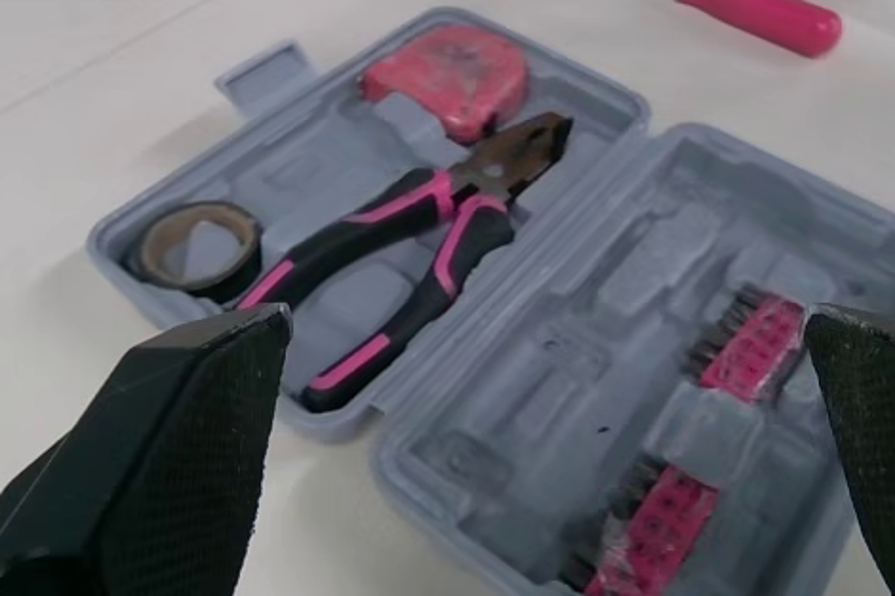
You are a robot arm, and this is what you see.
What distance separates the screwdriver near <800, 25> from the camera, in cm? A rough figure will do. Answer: approximately 37 centimetres
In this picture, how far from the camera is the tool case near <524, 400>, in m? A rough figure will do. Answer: approximately 0.23 metres
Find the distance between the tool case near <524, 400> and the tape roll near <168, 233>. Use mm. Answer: approximately 140 millimetres
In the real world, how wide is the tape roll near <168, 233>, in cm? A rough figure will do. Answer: approximately 4 centimetres
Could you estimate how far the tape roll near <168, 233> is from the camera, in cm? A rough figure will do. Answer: approximately 27 centimetres
